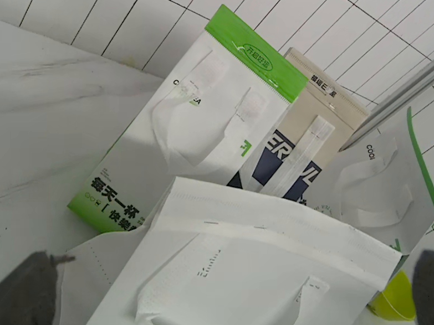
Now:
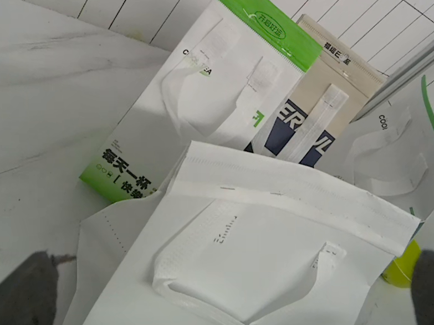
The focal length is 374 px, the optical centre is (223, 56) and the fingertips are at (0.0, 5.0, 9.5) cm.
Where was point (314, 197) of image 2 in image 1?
[297, 231]
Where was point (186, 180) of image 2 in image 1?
[170, 215]
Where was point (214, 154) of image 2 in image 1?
[198, 189]
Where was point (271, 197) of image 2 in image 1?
[254, 231]
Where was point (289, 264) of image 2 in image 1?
[272, 298]
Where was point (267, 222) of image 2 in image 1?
[251, 256]
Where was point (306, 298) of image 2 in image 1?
out of view
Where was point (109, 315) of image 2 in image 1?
out of view
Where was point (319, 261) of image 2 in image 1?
[302, 295]
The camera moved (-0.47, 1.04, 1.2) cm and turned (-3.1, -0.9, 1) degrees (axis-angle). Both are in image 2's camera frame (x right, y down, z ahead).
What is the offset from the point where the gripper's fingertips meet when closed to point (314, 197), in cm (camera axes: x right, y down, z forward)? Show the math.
Same point in image 1: (297, 231)
Lens distortion: small
Corrected for the turn = (297, 231) rotated by (3.1, 0.9, -1) degrees = (304, 206)
Parallax in x = 304 - 314 = -10 px
Pixels from centre = 304 - 223 = 81 px
Depth = (focal length · move right - pixels from centre · move ahead) / parallax = (374 · (-0.47) - 81 · 1.2) / (-10) = (-175.78 - 97.2) / (-10) = -272.98 / (-10) = 27.3 cm
Right of the camera ≈ 6.6 cm
Down from the camera ≈ 9.6 cm
Offset = (right, down, depth) - fingertips = (6.6, 9.6, 27.3) - (0.0, 5.0, 9.5) = (6.6, 4.6, 17.8) cm
If I closed now, would that point be between the fingertips? no
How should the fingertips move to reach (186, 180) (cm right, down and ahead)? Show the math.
Same point in image 1: (170, 215)
Lens distortion: small, but non-square pixels can throw off triangulation
Estimated depth ≈ 23.5 cm
Right of the camera ≈ -2.4 cm
Down from the camera ≈ 7.3 cm
Offset = (right, down, depth) - fingertips = (-2.4, 7.3, 23.5) - (0.0, 5.0, 9.5) = (-2.4, 2.3, 14.0) cm
If I closed now, would that point be between the fingertips? no
